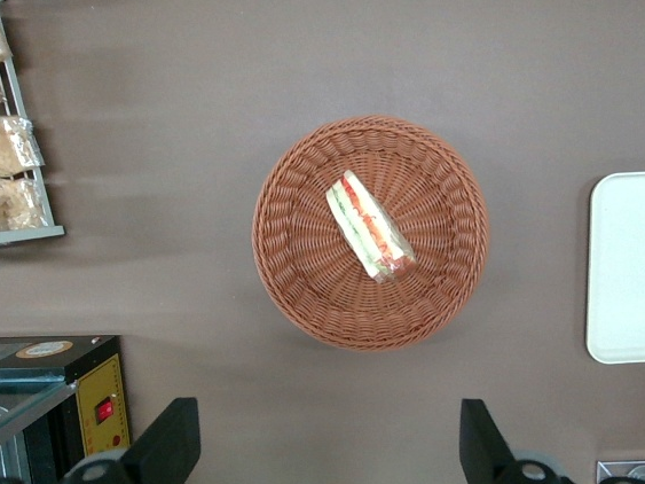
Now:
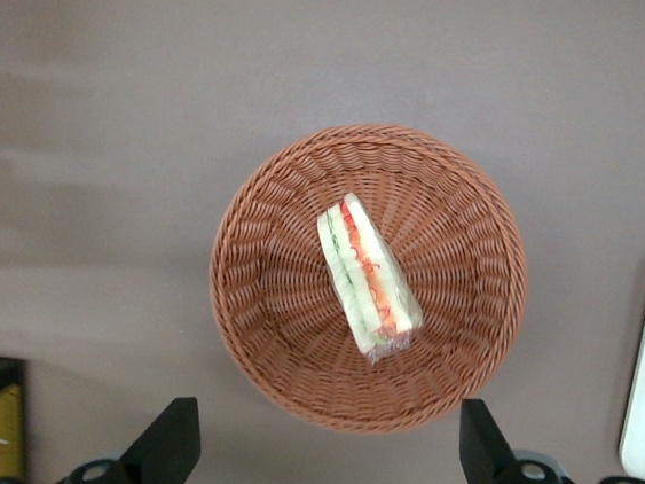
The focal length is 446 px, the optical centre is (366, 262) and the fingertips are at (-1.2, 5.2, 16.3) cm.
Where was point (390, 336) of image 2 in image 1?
[389, 263]
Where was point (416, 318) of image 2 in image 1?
[407, 250]
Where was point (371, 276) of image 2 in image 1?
[370, 225]
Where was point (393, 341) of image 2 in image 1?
[392, 266]
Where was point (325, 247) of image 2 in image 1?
[335, 212]
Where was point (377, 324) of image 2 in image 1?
[379, 255]
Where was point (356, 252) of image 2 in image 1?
[358, 211]
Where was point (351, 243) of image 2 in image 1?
[353, 205]
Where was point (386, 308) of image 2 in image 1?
[384, 245]
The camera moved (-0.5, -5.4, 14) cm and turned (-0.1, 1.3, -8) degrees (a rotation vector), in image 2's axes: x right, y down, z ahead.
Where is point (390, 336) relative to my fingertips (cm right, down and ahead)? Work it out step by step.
Match in image 1: (389, 263)
Lens distortion: small
With the camera's turn undone = (389, 263) rotated by (0.1, -1.3, 8) degrees = (379, 265)
Shift in y = 265 - 336 = -71 px
Pixels from centre = 265 - 262 = 3 px
Depth = (focal length · move down - pixels from centre · move ahead) / shift = (446 · (-5.4) - 3 · 14) / (-71) = (-2408.4 - 42) / (-71) = -2450.4 / (-71) = 34.5 cm
Right of the camera = (x - centre x) · depth / focal length = (390 - 366) · 34.5 / 446 = 1.9 cm
Down from the camera = (y - centre y) · depth / focal length = (336 - 262) · 34.5 / 446 = 5.7 cm
Offset = (right, down, depth) - fingertips = (1.9, 5.7, 34.5) - (-1.2, 5.2, 16.3) = (3.1, 0.5, 18.2) cm
Would closing now pinch that exact spot? no
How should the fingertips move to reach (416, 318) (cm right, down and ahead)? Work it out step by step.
Match in image 1: (407, 250)
Lens distortion: small
With the camera's turn undone = (407, 250) rotated by (0.1, -1.3, 8) degrees = (398, 254)
Shift in y = 254 - 318 = -64 px
Pixels from centre = 254 - 262 = -8 px
Depth = (focal length · move down - pixels from centre · move ahead) / shift = (446 · (-5.4) - (-8) · 14) / (-64) = (-2408.4 - (-112)) / (-64) = -2296.4 / (-64) = 35.9 cm
Right of the camera = (x - centre x) · depth / focal length = (416 - 366) · 35.9 / 446 = 4.0 cm
Down from the camera = (y - centre y) · depth / focal length = (318 - 262) · 35.9 / 446 = 4.5 cm
Offset = (right, down, depth) - fingertips = (4.0, 4.5, 35.9) - (-1.2, 5.2, 16.3) = (5.2, -0.7, 19.6) cm
Would closing now pinch that exact spot? no
